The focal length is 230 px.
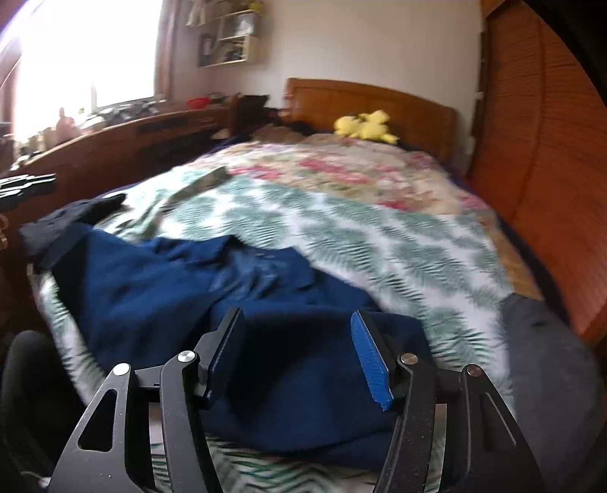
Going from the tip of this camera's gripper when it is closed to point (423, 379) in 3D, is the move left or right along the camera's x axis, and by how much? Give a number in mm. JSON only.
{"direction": "right", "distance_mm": 41}

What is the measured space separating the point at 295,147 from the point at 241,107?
447 mm

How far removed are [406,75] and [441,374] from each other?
2.10 metres

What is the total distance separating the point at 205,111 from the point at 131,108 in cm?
61.4

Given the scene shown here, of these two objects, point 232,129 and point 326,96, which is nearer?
point 232,129

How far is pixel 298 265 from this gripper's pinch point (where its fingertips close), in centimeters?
25.0

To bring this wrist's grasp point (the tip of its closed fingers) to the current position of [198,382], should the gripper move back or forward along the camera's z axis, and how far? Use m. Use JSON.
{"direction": "back", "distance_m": 0.064}

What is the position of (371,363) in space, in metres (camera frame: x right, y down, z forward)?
(0.029, 0.044, 0.080)

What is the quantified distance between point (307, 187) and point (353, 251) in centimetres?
37.0

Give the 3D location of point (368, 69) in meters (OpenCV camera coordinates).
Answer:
(0.579, -1.490, 1.409)

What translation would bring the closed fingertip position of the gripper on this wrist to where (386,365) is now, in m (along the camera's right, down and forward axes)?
(0.031, 0.004, -0.058)

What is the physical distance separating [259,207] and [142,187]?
1.548ft

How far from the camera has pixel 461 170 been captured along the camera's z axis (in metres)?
1.42

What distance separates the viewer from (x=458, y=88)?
1194 mm

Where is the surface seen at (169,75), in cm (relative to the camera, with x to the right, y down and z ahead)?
(-108.5, -149.9, 133.0)

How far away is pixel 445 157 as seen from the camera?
4.814 feet

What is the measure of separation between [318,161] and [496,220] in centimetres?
83.3

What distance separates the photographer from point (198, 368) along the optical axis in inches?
2.78

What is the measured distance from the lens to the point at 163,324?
0.705ft

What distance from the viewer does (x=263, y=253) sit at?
43.2 centimetres

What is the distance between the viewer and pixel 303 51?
1.47 m

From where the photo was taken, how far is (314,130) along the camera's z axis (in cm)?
158.9

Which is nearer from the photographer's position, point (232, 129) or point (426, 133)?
point (232, 129)

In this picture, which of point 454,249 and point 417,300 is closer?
point 417,300

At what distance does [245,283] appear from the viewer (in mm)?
359

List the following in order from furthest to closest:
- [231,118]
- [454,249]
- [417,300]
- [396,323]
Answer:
[231,118] > [454,249] > [417,300] > [396,323]

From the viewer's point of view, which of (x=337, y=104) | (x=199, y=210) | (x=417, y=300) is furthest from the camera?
(x=337, y=104)
